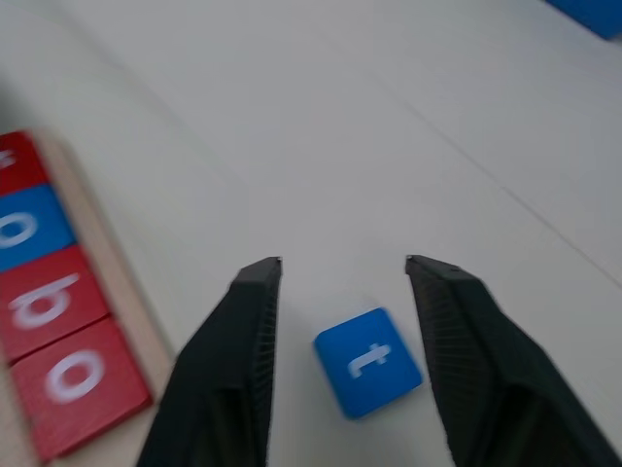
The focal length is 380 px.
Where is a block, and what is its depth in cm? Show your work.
Position in the image: (367, 364)
Edges: (346, 322), (387, 403)
Span in the image = sqrt((387 - 346)^2 + (403 - 322)^2) = 91 px
True span ≈ 2.8 cm
Depth = focal length * true span / span in the image = 380 * 2.8 / 91 = 11.7 cm
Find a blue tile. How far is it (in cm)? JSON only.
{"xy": [35, 229], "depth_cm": 12.8}
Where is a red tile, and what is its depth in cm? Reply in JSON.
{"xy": [51, 296], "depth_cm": 11.5}
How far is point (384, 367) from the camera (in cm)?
12.3
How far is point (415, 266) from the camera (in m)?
0.100
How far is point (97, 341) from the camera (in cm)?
11.1
